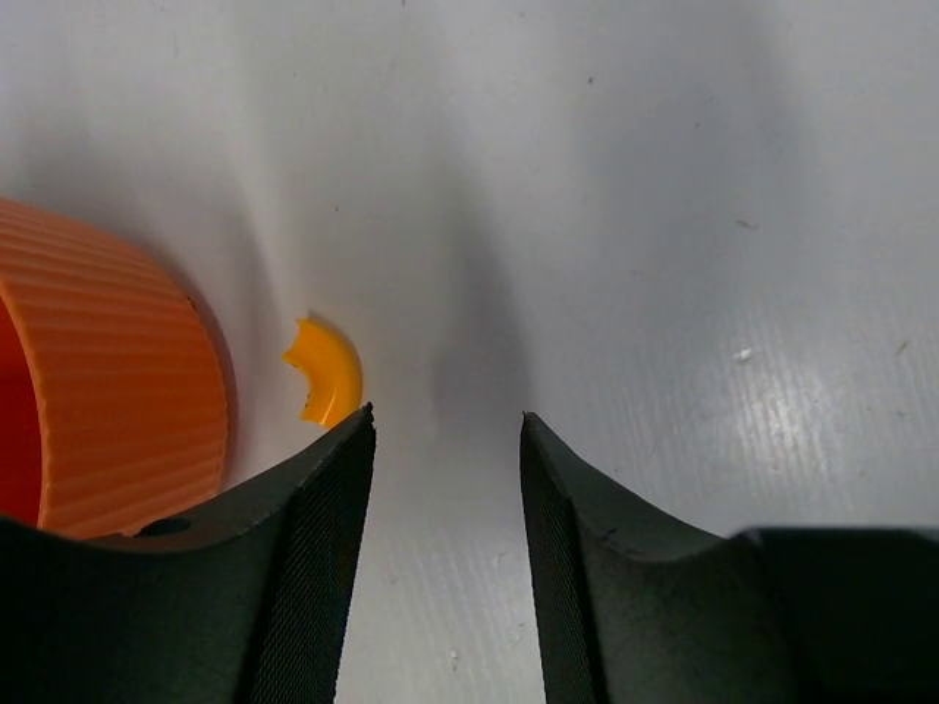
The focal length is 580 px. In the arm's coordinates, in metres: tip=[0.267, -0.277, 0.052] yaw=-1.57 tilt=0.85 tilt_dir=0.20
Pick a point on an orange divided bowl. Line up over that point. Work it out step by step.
Orange divided bowl: at (115, 418)
Where the gripper would land: (482, 400)
Error right in the image ≈ -0.085 m
Error up in the image ≈ 0.000 m
Image right, in the arm's axes = (cos(yaw), sin(yaw)) = (cos(-1.57), sin(-1.57)) = (0.001, -1.000)
Image up, in the arm's axes = (-sin(yaw), cos(yaw)) = (1.000, 0.001)
Move = error right · image right + error up · image up = -0.085 · (0.001, -1.000) + 0.000 · (1.000, 0.001) = (0.000, 0.085) m
Target = tip + move = (0.267, -0.277) + (0.000, 0.085) = (0.267, -0.192) m
Distance to move = √(0.000² + 0.085²) = 0.085 m
Lined up to begin with (within 0.02 m)? 0.085 ≥ 0.02, so no
